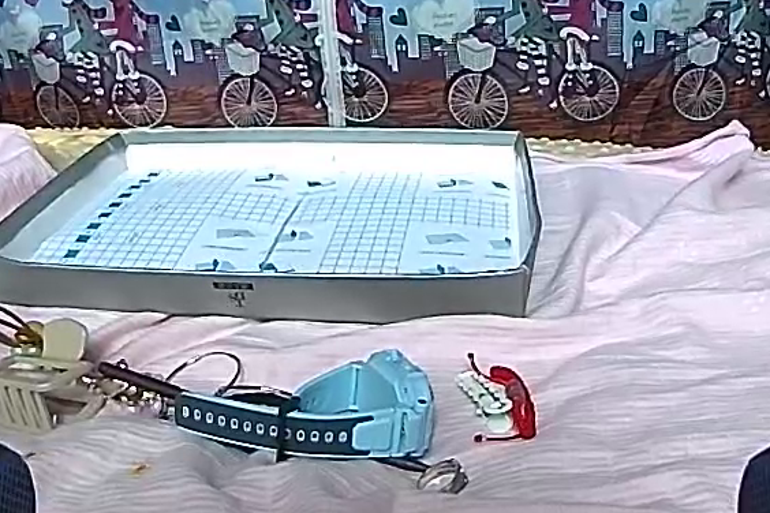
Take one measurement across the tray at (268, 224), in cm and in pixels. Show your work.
Physical span ≈ 37.7 cm
Edges: (2, 221), (538, 227)
Span in the image = √((538 - 2)² + (227 - 221)²) = 536 px
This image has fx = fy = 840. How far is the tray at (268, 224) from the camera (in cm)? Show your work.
Distance from the camera = focal length · physical span / span in the image = 840 · 37.7 / 536 = 59.1 cm
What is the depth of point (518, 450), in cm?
34.7
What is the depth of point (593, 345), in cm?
42.7
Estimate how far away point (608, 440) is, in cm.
34.8
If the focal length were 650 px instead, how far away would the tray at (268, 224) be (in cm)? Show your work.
Distance from the camera = focal length · physical span / span in the image = 650 · 37.7 / 536 = 45.7 cm
